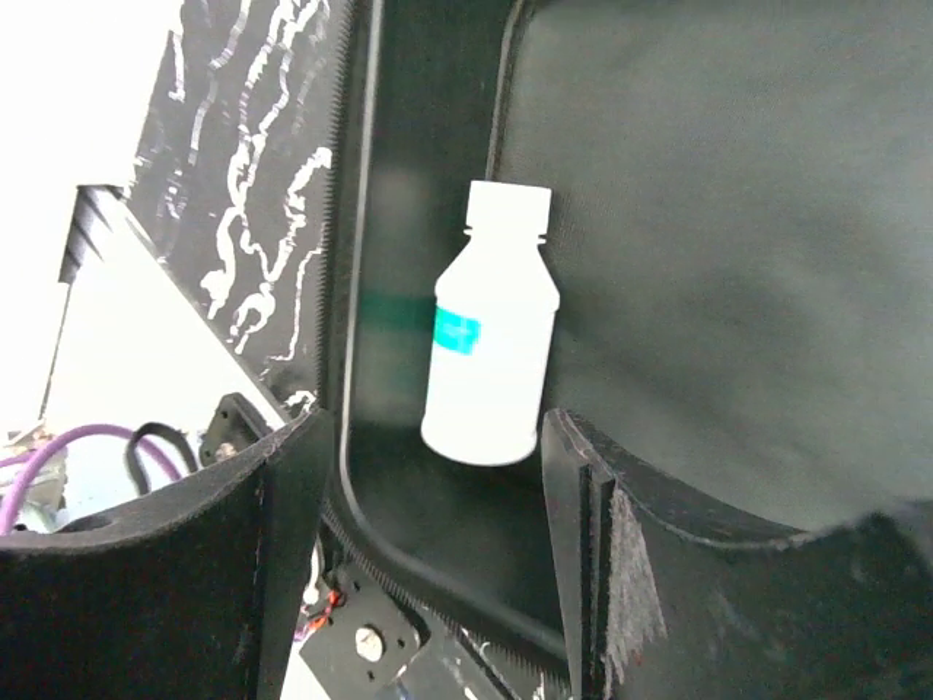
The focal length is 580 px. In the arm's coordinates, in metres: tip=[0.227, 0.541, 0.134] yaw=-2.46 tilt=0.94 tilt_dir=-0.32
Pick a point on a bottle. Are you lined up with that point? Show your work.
Bottle: pixel (492, 343)
Spot straight below the gripper: (588, 370)
Gap right in the picture: about -0.016 m
Gap up in the picture: about 0.015 m
Picture right, in the arm's axes = (cos(yaw), sin(yaw)) = (cos(-2.46), sin(-2.46)) = (-0.777, -0.630)
Picture up, in the arm's axes = (-sin(yaw), cos(yaw)) = (0.630, -0.777)
Move = gap right * picture right + gap up * picture up = -0.016 * (-0.777, -0.630) + 0.015 * (0.630, -0.777) = (0.022, -0.002) m
New position = tip + move = (0.227, 0.541) + (0.022, -0.002) = (0.249, 0.539) m
Distance to move = sqrt(0.022^2 + (-0.002)^2) = 0.022 m
Lined up (within 0.02 m)? 0.022 >= 0.02, so no
